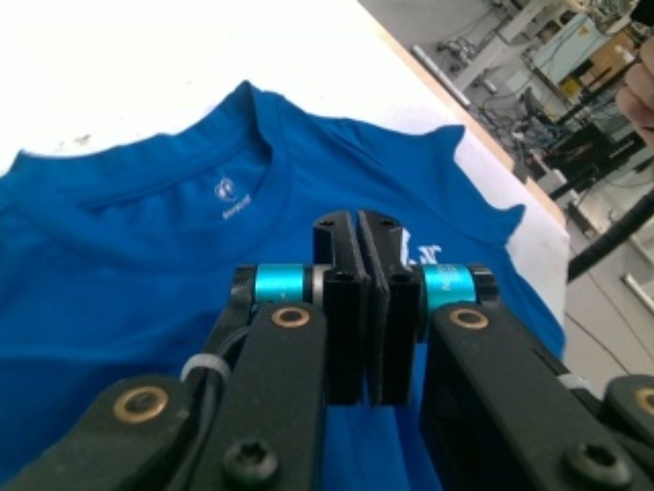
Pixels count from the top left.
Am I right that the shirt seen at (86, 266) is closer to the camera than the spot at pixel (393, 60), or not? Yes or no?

yes

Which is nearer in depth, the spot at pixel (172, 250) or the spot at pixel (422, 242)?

the spot at pixel (172, 250)

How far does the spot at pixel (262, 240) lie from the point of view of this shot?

198mm

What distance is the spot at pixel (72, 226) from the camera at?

147mm

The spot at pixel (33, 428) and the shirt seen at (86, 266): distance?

52mm

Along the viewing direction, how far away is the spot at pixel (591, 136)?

2791mm

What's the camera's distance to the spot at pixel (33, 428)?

114mm

